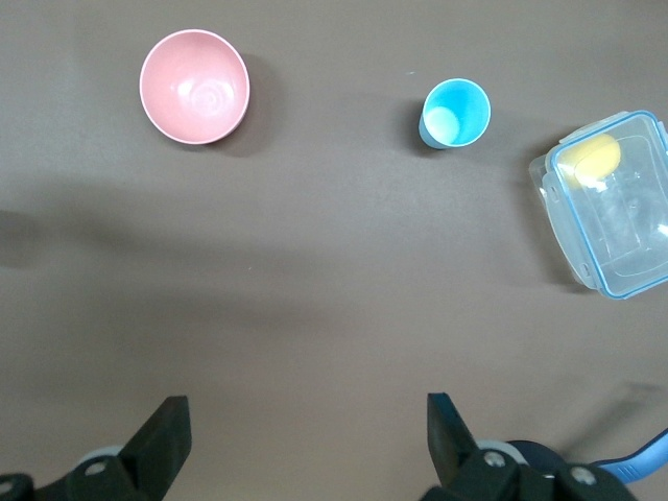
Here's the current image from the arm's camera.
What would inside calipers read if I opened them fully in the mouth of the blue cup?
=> 7.0 cm
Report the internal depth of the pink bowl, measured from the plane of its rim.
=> 4.1 cm
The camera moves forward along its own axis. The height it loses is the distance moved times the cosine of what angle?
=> 6 degrees
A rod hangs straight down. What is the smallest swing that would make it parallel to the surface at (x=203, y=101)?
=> 83 degrees
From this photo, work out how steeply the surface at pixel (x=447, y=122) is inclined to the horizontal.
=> 2 degrees
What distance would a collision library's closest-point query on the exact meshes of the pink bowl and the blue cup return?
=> 21.2 cm
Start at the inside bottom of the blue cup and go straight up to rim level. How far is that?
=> 6.5 cm
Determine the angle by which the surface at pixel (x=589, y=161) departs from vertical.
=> 80 degrees
